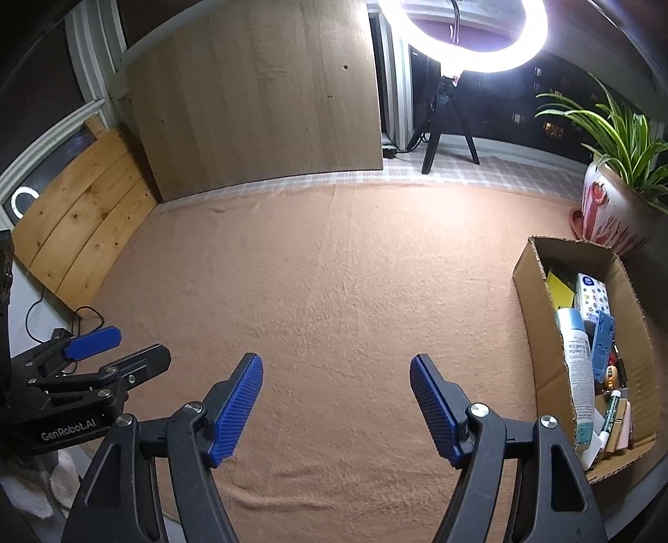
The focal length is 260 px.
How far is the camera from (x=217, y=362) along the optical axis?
0.257 meters

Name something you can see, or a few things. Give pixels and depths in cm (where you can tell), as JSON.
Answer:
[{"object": "potted plant", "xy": [613, 167]}, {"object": "lit ring light", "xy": [459, 37]}, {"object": "upright wooden board", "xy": [259, 113], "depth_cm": 38.4}, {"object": "black tripod", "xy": [436, 134], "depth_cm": 37.6}]

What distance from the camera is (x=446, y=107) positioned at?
338 millimetres

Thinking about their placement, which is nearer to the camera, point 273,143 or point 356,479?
point 356,479

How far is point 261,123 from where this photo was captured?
15.72 inches

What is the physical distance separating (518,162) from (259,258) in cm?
60.4

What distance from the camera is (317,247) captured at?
0.339m

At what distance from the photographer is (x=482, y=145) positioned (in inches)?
18.35

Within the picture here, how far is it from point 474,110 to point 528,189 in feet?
0.742

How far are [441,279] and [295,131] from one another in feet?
1.195

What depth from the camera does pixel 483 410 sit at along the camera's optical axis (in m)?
0.067

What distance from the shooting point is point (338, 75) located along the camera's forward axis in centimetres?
32.7

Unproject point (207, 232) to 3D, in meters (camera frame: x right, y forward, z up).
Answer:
(-0.223, 0.406, 0.100)

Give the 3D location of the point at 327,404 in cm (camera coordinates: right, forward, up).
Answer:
(-0.7, 21.8, -10.5)

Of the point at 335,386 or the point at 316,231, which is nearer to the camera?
the point at 335,386

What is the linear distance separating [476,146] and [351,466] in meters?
0.644

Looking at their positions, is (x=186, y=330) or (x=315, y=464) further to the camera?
(x=186, y=330)

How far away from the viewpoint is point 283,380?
238mm
